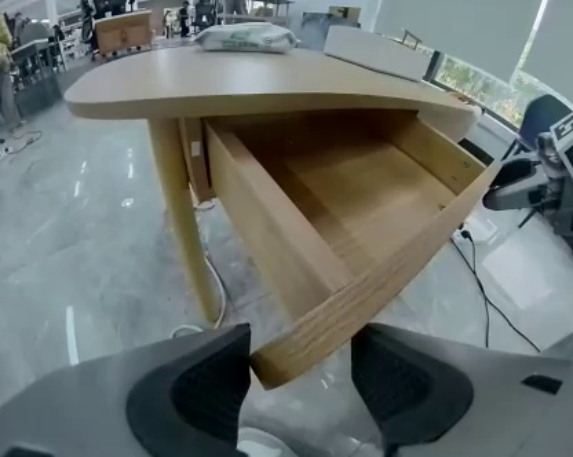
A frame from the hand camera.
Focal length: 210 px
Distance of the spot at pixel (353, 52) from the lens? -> 419 mm
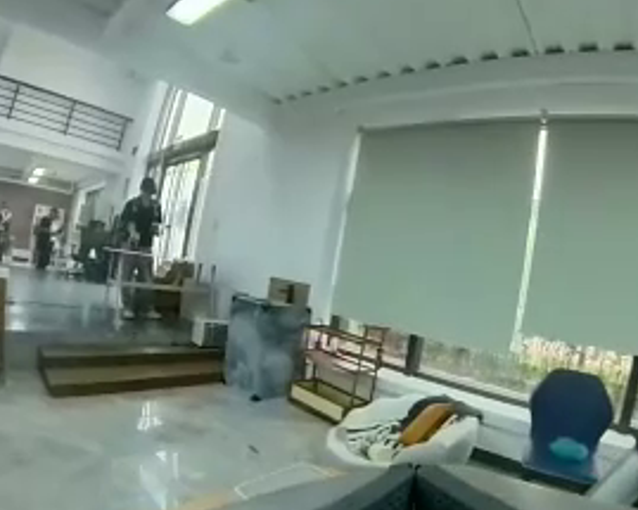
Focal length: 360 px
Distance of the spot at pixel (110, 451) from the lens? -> 1775 mm
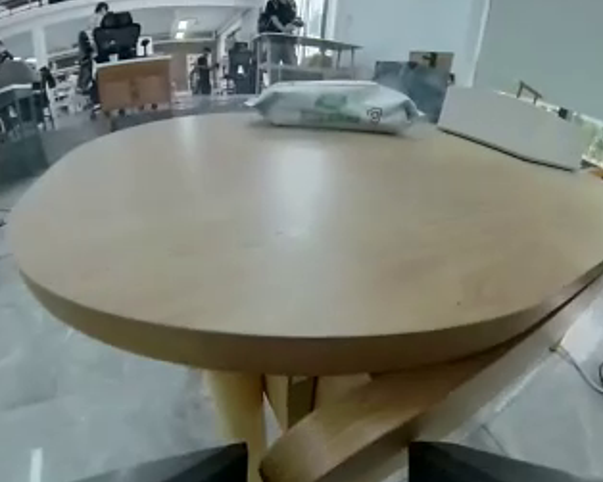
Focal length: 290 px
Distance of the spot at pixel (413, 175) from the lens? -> 191 mm
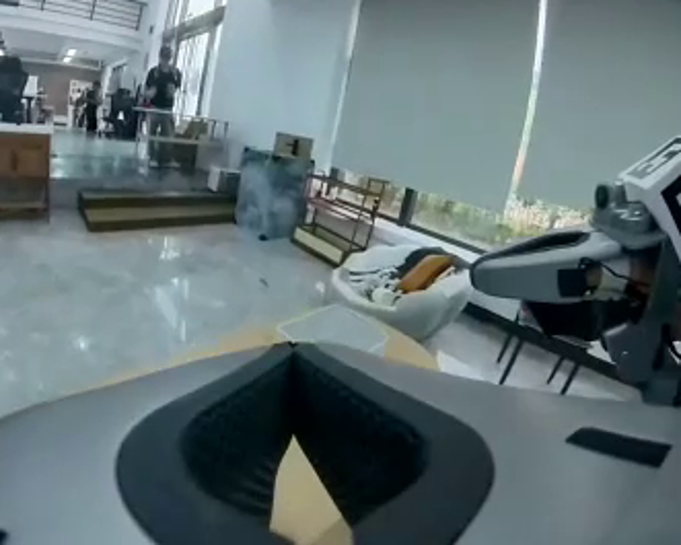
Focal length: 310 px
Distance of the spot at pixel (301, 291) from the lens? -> 2217 mm
